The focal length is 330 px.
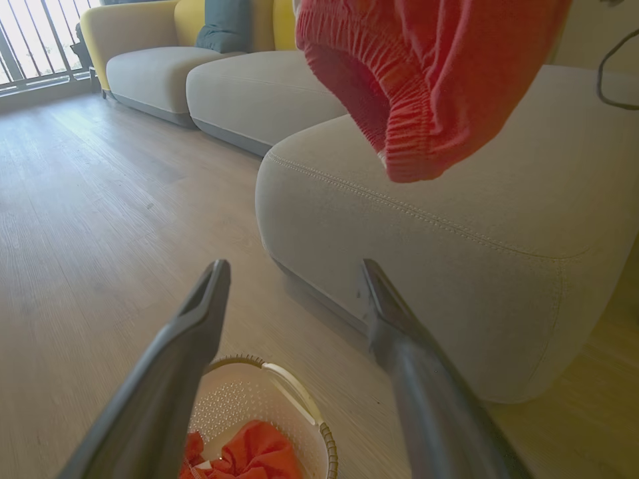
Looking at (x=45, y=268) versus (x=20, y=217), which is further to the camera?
(x=20, y=217)

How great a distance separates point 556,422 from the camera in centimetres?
53.6

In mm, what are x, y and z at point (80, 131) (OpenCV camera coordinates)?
(-1424, -644, 1829)

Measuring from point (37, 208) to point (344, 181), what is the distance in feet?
4.060

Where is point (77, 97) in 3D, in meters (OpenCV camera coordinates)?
(-2.039, -1.199, 2.569)

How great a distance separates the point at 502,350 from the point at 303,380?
1.126ft

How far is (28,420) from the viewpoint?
1.742 ft

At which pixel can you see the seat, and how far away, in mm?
(444, 266), 398 mm

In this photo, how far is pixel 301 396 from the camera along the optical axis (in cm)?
40.8

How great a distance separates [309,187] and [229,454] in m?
0.407

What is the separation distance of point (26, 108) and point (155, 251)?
2628 millimetres

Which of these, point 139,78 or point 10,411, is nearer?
point 10,411

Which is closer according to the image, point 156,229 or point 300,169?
point 300,169

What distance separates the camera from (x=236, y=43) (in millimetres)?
1734

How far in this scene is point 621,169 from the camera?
462 mm

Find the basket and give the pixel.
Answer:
[252, 393]

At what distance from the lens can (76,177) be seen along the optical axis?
1.311 m

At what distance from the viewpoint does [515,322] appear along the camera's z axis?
0.370 m

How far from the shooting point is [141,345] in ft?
2.146
